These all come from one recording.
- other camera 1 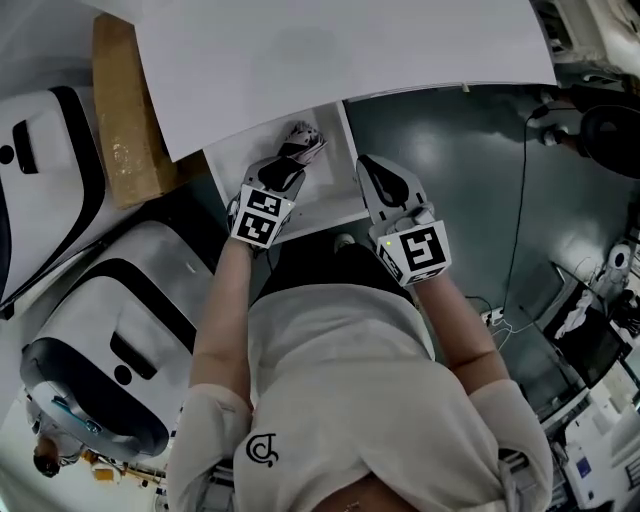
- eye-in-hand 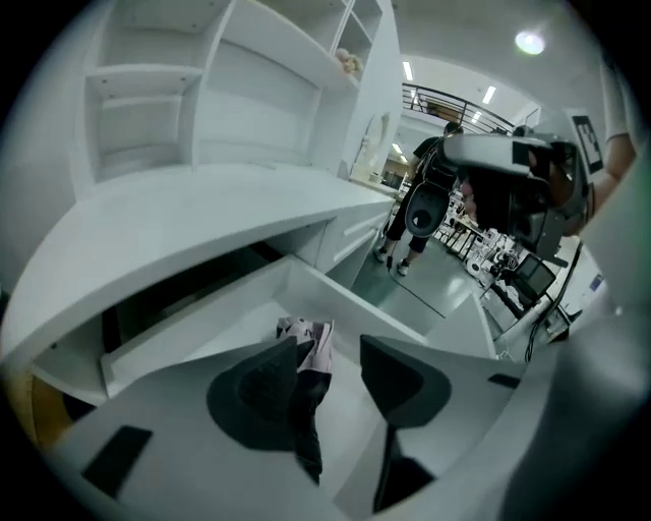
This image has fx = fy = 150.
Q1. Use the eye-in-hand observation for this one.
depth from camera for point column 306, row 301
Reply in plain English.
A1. Estimated at 12.7in.

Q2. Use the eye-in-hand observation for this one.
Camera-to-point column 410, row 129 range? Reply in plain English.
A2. About 101.7in.

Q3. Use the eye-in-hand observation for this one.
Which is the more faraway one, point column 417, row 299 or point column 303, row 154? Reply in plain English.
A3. That would be point column 417, row 299.

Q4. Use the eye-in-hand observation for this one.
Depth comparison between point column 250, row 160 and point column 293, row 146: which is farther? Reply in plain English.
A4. Point column 293, row 146 sits farther back.

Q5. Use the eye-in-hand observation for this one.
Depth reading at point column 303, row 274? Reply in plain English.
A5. I'd say 12.3in.

